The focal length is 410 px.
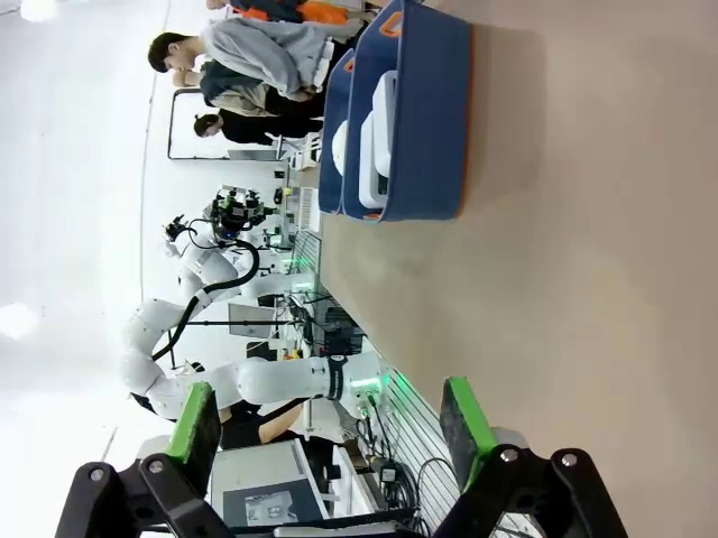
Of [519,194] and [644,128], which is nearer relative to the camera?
[644,128]

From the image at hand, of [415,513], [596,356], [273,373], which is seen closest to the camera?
[596,356]

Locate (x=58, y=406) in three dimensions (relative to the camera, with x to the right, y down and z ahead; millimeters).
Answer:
(-4130, 1780, 4283)

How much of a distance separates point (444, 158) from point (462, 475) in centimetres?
38.6

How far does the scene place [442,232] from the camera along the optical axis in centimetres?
50.8

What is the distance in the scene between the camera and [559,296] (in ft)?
1.013

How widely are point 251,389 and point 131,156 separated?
4.768 m

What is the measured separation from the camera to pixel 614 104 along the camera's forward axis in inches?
9.43

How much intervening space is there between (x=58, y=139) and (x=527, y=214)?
580.5 cm

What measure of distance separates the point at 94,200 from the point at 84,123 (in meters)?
1.041

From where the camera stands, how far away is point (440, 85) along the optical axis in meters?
0.412

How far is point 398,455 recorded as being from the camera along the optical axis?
99.2 cm

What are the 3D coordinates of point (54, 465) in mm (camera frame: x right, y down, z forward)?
(-3396, 2104, 3234)

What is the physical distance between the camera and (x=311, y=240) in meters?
2.414

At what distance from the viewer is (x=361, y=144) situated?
559 millimetres

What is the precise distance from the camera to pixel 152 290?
490.5cm

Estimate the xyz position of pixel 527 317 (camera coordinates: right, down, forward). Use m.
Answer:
(0.153, 0.037, 0.347)

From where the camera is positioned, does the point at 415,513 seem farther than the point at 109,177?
No

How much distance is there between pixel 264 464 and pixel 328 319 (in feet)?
3.345

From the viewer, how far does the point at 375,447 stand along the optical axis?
1.138 metres

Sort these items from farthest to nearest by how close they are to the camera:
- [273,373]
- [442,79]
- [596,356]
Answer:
1. [273,373]
2. [442,79]
3. [596,356]

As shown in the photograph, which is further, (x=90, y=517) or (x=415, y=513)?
(x=415, y=513)

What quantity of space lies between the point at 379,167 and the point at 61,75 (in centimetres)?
583.6
